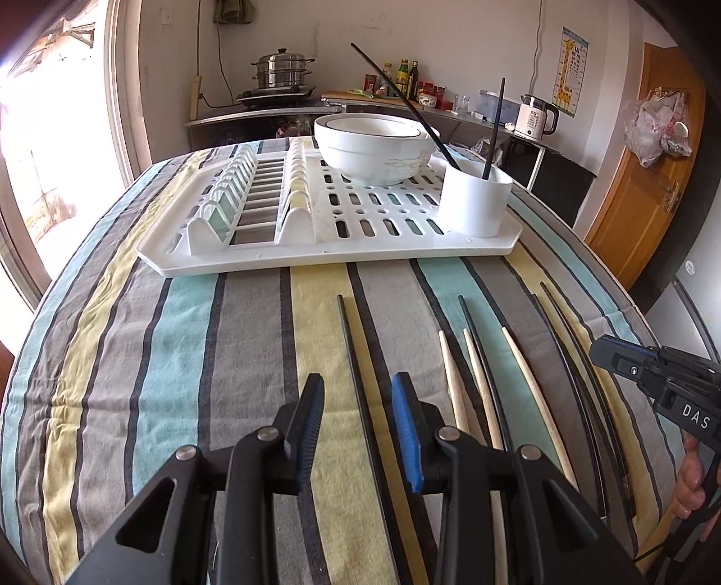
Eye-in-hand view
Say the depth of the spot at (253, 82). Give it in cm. about 109.0 centimeters
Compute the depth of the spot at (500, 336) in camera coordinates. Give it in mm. about 179 millimeters
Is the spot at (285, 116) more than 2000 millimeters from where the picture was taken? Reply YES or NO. NO
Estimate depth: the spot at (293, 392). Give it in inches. about 5.6 inches
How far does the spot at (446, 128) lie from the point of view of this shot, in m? about 1.314 meters
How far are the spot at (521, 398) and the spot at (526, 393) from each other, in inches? about 0.2 inches
